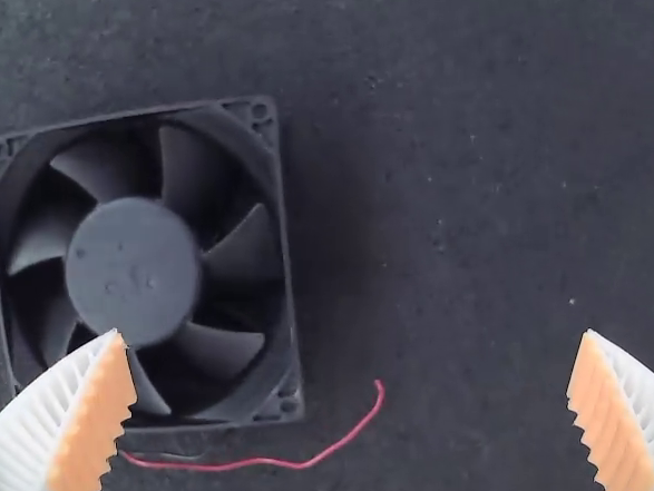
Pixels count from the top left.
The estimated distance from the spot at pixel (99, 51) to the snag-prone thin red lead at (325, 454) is 0.161 meters.
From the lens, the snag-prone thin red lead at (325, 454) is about 0.198 meters away.
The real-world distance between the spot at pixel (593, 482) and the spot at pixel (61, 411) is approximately 0.196 meters.
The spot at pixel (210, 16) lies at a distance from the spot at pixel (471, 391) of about 0.158 meters.
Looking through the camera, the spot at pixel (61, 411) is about 0.102 meters away.
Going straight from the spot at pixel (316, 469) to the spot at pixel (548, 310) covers 0.097 meters.
